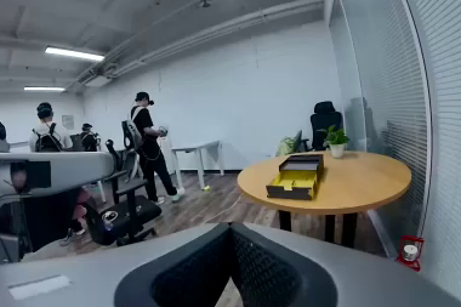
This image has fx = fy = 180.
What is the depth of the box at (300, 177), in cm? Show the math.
Physical size ≈ 22.3 cm
Opposite edges: (275, 177), (319, 177)
Size in the image = 319 − 275 = 44 px
Depth = focal length × physical size ÷ size in the image = 180 × 22.3 ÷ 44 = 91.2 cm
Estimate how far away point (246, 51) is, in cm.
342.7
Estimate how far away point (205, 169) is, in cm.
401.1
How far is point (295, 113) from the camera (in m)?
3.174
